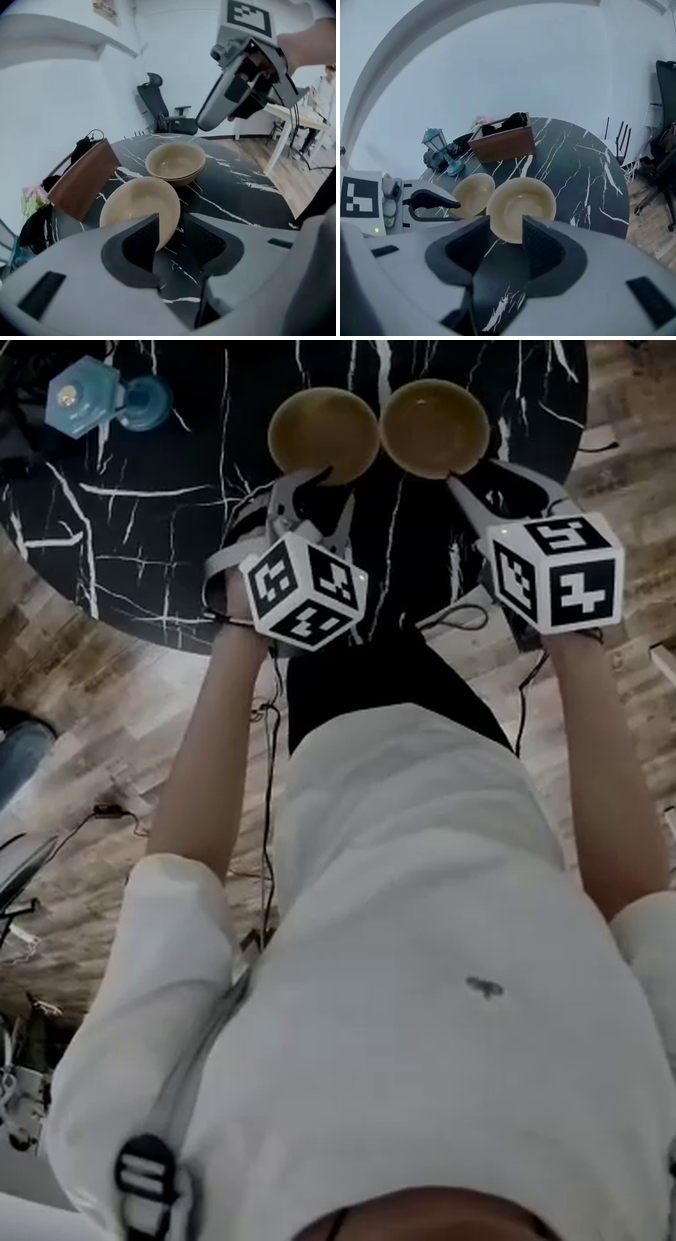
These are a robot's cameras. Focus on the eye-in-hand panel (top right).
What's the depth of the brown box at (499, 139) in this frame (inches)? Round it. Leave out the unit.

12

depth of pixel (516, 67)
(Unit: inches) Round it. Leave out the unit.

17

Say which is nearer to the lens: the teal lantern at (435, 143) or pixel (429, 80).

teal lantern at (435, 143)

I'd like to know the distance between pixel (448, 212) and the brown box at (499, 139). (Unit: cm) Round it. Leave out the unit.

25

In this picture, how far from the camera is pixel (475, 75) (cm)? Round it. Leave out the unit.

45

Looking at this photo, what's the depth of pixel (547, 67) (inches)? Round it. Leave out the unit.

17

